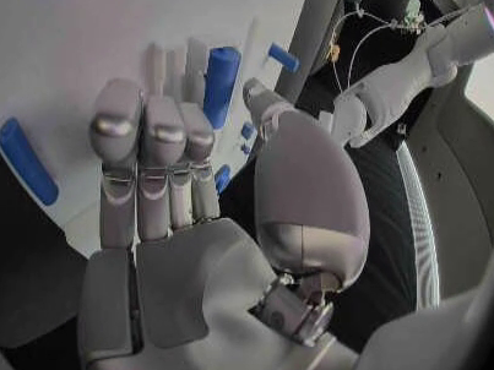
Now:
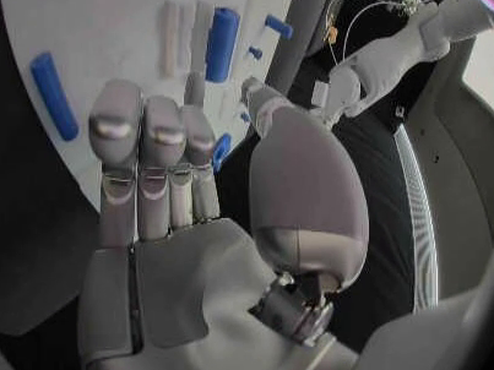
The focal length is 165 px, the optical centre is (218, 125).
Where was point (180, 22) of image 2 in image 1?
[169, 68]
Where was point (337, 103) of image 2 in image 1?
[342, 133]
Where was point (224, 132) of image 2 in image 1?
[223, 164]
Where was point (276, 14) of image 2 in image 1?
[280, 43]
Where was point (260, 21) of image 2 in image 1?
[262, 54]
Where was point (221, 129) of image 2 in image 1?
[220, 162]
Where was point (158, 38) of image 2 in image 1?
[142, 89]
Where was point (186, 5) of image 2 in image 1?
[176, 48]
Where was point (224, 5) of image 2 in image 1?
[222, 44]
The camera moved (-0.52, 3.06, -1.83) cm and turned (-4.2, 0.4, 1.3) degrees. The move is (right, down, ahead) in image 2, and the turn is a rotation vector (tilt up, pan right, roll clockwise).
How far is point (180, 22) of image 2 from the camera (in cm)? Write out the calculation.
In image 1: (169, 68)
Lens distortion: too large to triangulate
Depth ~ 13.2 cm
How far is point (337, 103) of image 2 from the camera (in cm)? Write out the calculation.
In image 1: (342, 133)
Lens distortion: too large to triangulate
Depth ~ 32.3 cm
